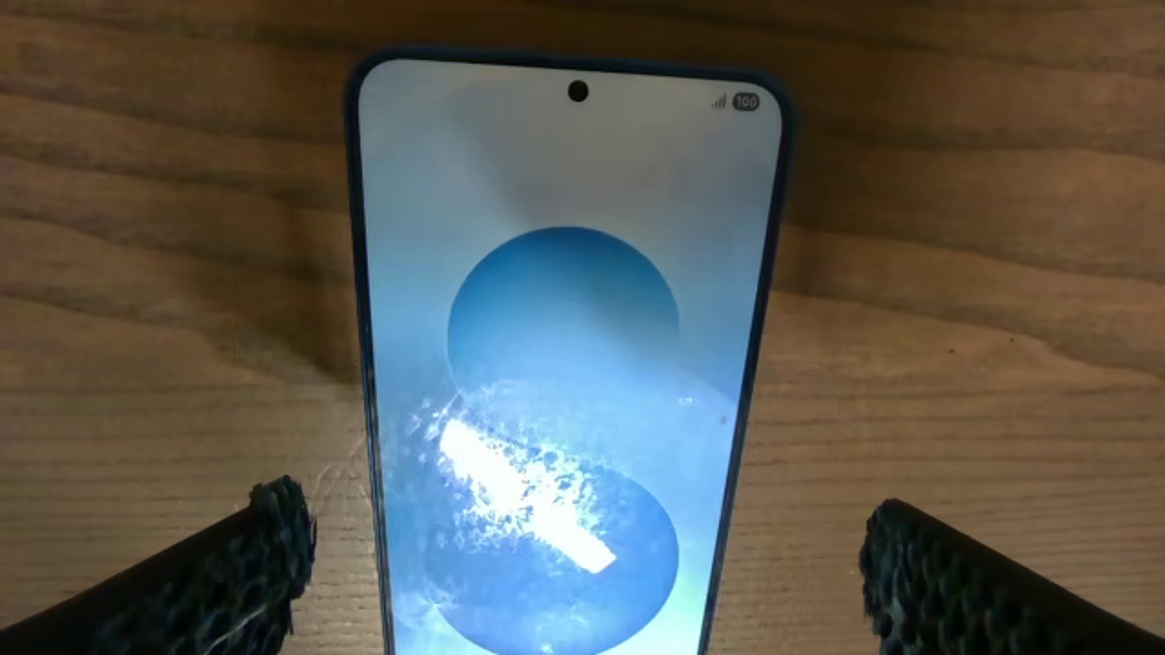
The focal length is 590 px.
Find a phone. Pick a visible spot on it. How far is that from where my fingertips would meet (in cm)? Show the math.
Where the fingertips would meet: pixel (580, 537), depth ≈ 9.5 cm
Phone: pixel (568, 181), depth ≈ 10.2 cm
Forward = object depth - fingertip depth = 10.2 - 9.5 = 0.7 cm
Right of the fingertips ≈ -0.2 cm
Down from the fingertips ≈ -5.9 cm
Total distance = √(forward² + right² + down²) = √(0.7² + (-0.2)² + (-5.9)²) = 5.9 cm
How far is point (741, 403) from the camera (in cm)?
11.9
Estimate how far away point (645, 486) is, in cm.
12.3
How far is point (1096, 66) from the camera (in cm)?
11.2
